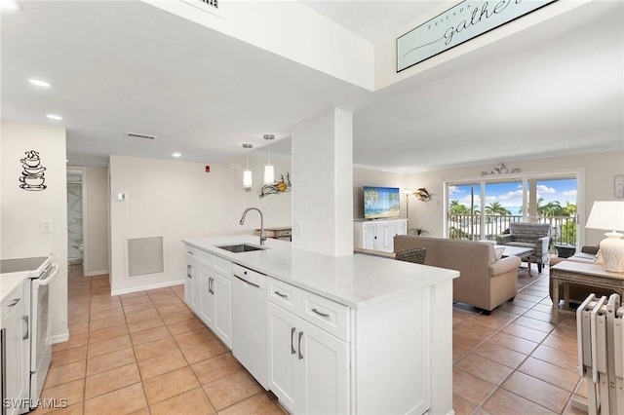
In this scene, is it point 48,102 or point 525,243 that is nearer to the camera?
point 48,102

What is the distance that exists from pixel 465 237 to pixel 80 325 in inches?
326

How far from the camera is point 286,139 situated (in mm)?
4445

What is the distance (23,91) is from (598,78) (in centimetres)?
448

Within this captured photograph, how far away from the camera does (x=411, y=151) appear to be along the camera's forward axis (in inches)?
219

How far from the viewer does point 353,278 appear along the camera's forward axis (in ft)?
5.53

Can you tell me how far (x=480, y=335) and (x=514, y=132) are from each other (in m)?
2.98

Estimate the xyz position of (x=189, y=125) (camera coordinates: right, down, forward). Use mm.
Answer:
(-1273, -857, 2918)

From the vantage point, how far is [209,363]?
94.9 inches

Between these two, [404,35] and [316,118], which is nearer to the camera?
[404,35]

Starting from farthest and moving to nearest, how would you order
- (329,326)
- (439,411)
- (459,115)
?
(459,115), (439,411), (329,326)

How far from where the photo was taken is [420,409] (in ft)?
5.29

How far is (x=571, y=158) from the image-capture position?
580cm

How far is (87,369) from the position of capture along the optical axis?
2.35 metres

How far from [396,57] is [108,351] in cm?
351

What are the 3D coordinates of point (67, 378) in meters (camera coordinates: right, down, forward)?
(-1.94, 1.36, 2.23)

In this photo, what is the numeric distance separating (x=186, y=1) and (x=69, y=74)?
112 cm

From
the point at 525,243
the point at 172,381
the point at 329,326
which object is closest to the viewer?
the point at 329,326

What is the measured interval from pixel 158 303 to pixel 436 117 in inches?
174

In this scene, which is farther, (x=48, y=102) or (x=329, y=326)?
(x=48, y=102)

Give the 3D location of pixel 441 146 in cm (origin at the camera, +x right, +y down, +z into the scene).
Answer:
(234, -111, 509)

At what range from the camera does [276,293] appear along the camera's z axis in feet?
5.96

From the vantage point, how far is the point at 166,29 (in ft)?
4.34
